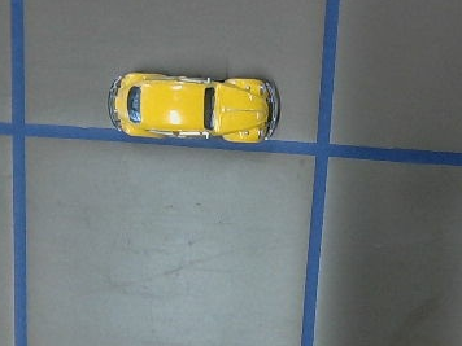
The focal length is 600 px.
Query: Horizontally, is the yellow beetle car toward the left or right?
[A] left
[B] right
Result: A
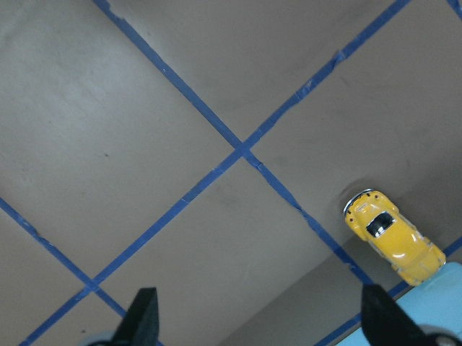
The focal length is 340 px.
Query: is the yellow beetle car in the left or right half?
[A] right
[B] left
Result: A
